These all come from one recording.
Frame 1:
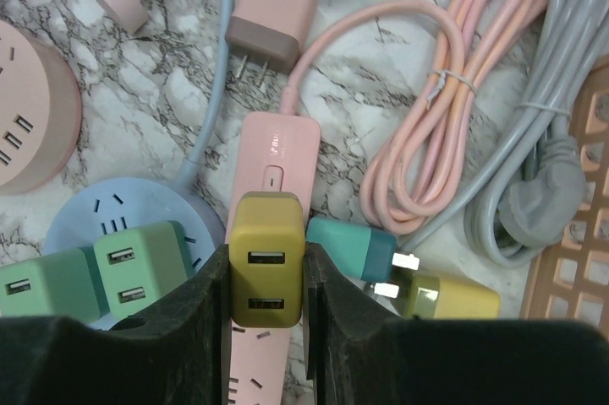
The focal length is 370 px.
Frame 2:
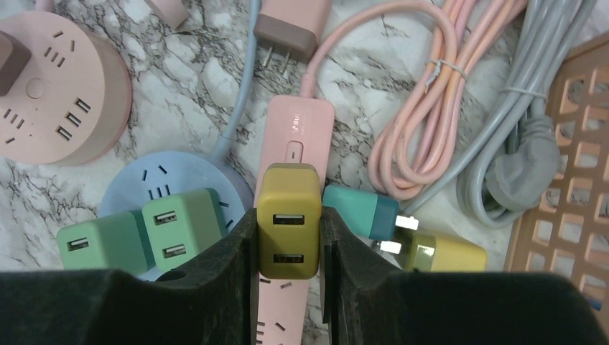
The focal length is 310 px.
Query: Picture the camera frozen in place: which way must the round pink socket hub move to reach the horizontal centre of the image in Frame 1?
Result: right
